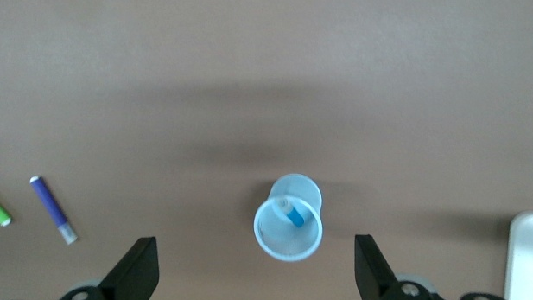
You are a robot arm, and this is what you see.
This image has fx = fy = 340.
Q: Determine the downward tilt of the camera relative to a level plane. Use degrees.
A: 72
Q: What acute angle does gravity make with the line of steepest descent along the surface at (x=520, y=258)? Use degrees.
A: 87
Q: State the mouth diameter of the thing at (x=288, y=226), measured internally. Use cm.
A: 8.3
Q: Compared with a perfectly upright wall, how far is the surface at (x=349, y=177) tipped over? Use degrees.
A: 90
